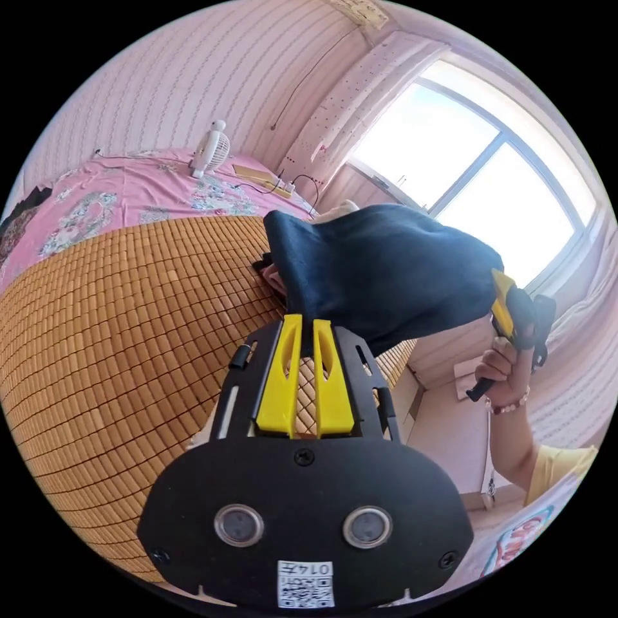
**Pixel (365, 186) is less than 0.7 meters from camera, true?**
no

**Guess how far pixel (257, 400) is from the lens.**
0.07 meters

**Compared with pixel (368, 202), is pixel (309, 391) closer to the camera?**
yes

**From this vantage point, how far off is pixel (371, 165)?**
1.23 meters

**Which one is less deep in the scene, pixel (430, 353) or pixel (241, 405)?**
pixel (241, 405)

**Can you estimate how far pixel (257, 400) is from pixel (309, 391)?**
0.31 meters

